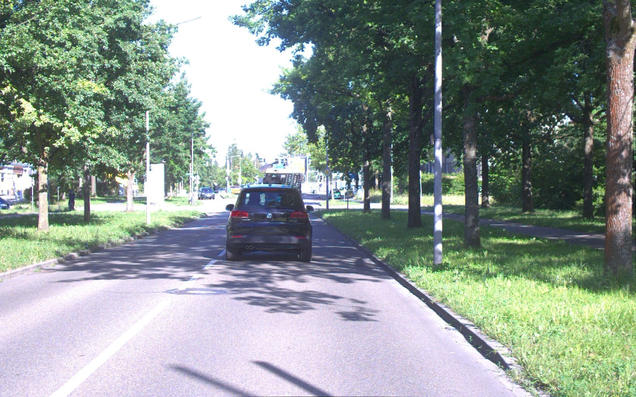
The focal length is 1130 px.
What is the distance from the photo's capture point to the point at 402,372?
9.98 metres

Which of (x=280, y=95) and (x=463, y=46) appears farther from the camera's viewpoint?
(x=280, y=95)

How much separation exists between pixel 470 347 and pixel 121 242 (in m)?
23.3

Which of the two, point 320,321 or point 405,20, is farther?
point 405,20

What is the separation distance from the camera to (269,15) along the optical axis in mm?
26966

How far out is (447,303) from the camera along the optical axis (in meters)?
14.9

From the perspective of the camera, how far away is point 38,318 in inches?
556

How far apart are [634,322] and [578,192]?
55.8m

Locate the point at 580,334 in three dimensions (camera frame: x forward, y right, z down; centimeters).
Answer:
(1113, 259, 137)

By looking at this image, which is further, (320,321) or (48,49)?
(48,49)

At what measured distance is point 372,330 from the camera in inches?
507

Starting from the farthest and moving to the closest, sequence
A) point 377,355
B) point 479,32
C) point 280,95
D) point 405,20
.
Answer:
point 280,95 → point 405,20 → point 479,32 → point 377,355

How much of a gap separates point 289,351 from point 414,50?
52.8ft

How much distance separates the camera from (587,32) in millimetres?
23607

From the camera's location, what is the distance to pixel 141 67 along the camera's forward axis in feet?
122

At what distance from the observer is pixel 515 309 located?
1285cm

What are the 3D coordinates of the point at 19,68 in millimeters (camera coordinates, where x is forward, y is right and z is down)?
(25793, -6745, -2851)

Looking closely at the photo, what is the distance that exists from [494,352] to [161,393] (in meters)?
3.54

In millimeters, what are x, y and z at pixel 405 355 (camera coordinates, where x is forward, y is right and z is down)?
(10919, 865, 1536)

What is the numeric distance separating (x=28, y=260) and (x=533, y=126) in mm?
37817

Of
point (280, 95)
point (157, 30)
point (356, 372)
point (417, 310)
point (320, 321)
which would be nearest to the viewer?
point (356, 372)

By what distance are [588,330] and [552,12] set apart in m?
17.4

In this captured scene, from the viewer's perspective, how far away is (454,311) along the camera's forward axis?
14.1 m
